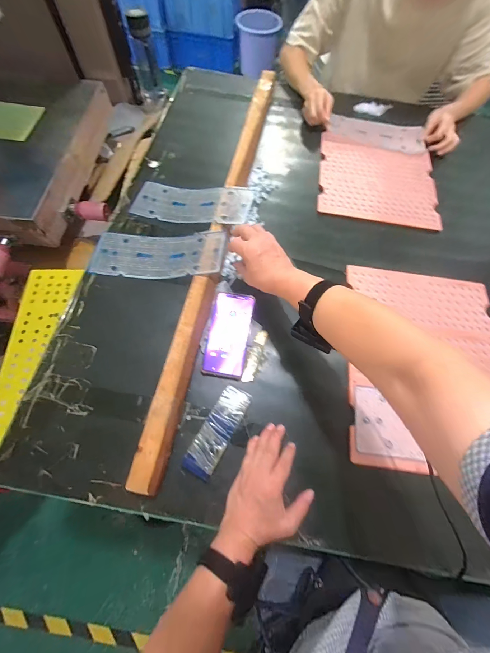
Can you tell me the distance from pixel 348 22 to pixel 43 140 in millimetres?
911

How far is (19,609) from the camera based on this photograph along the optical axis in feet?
3.011

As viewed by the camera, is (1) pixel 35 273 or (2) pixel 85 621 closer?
(1) pixel 35 273

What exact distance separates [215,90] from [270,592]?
121.8 cm

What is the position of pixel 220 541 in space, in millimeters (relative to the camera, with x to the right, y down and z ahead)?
(-32, 283, 347)

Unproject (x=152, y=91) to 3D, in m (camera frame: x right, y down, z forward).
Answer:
(-0.322, -0.822, 0.922)

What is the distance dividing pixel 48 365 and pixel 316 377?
1.714ft

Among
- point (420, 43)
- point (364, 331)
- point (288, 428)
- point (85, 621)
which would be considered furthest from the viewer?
point (85, 621)

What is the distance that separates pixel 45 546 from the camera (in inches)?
38.39

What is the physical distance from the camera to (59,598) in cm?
93.2

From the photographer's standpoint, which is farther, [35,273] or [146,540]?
[146,540]

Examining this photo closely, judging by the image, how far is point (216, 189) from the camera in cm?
60.1

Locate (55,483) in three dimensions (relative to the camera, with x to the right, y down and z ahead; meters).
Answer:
(-0.283, 0.234, 0.394)

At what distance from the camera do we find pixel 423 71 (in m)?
0.805

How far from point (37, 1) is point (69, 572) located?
1756 mm

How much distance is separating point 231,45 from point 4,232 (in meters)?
2.241

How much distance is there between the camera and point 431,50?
75.9cm

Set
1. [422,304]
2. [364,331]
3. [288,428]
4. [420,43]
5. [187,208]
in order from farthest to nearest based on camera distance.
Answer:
[420,43]
[187,208]
[422,304]
[288,428]
[364,331]

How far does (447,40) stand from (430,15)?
0.080 metres

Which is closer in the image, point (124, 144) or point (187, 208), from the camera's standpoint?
point (187, 208)

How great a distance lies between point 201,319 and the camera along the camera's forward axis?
1.619 ft

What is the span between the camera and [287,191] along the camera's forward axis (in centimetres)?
65.0

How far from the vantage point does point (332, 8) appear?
2.348ft
